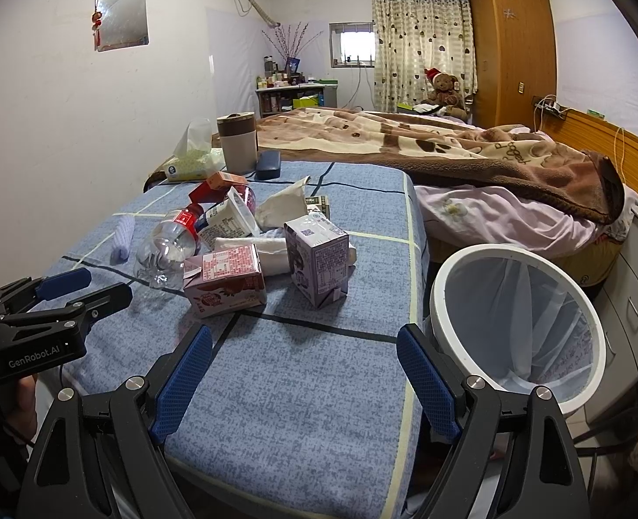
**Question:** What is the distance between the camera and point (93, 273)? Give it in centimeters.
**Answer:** ~29.4 centimeters

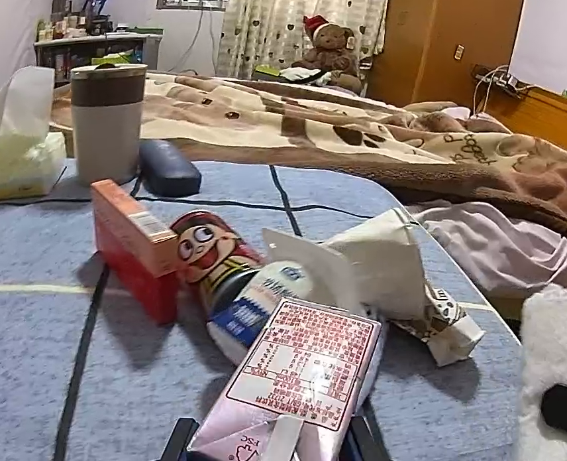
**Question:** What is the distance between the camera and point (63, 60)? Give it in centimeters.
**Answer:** ~215.6 centimeters

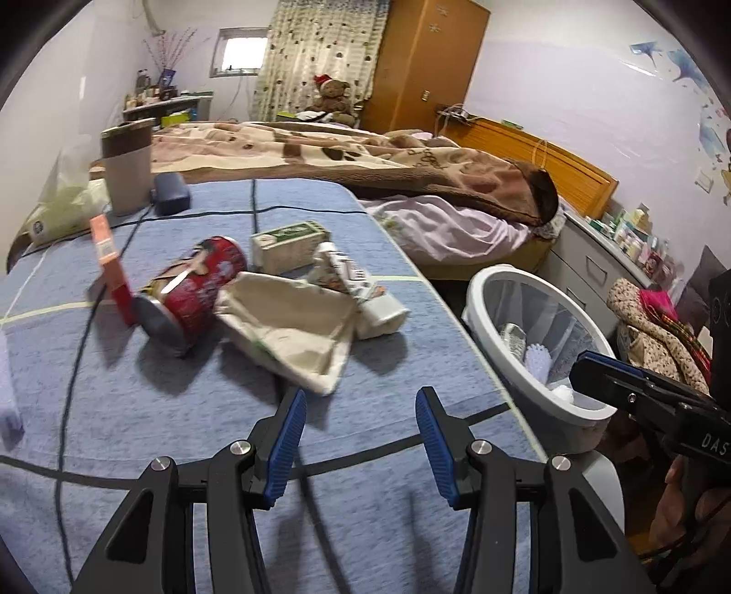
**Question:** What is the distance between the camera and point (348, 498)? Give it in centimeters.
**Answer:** ~12.7 centimeters

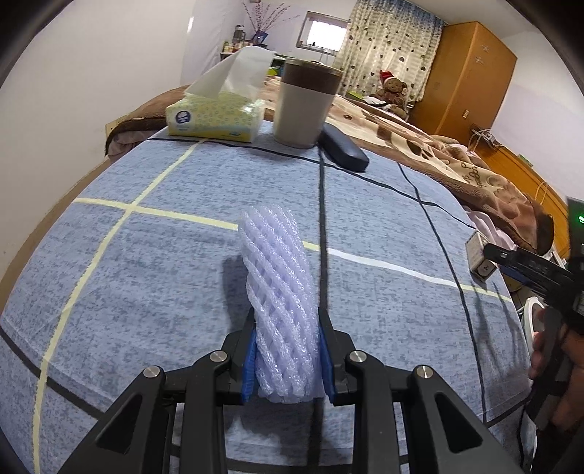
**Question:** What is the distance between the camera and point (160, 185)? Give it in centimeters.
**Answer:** ~18.6 centimeters

